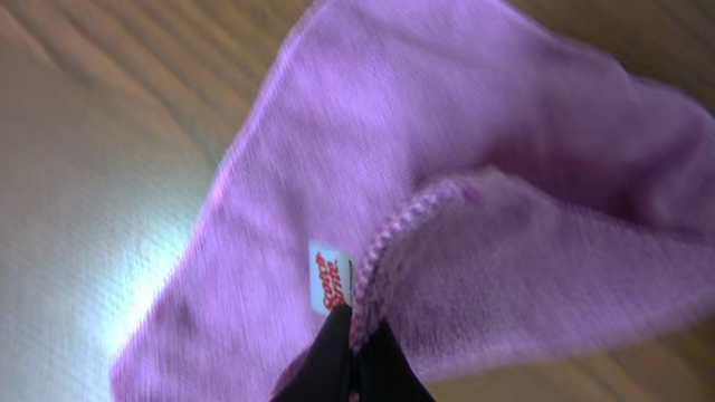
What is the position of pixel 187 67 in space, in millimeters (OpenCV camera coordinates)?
(-83, -65, 178)

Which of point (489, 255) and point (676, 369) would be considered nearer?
point (489, 255)

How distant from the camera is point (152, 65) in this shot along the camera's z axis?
0.18m

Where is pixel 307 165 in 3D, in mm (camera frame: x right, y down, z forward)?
(-23, -16, 177)

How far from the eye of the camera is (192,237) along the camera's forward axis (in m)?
0.18

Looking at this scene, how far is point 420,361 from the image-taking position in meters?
0.18

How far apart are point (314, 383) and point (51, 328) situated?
0.639 feet

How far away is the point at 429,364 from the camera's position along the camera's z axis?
17.8cm

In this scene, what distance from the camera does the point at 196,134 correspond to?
180mm

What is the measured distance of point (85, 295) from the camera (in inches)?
7.20

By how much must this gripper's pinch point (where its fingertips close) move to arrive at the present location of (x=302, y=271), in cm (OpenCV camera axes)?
(-2.5, 0.1, 8.4)

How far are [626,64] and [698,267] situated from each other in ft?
0.35

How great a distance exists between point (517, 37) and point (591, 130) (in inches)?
2.33

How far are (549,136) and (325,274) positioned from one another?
0.13 meters

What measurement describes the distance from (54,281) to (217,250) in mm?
85

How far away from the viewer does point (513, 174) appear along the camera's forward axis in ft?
0.59

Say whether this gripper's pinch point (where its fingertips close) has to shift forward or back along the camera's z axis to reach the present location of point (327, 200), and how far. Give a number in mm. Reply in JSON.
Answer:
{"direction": "forward", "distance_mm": 83}

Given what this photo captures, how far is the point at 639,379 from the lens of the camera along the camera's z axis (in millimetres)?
194

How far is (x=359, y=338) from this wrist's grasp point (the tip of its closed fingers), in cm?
1.9

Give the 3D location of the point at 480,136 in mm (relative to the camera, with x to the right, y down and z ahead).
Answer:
(63, -31, 179)

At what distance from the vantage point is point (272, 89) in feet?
0.59

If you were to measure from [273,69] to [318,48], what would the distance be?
0.03 meters

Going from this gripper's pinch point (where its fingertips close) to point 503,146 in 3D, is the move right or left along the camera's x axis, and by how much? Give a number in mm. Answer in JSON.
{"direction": "right", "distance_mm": 75}
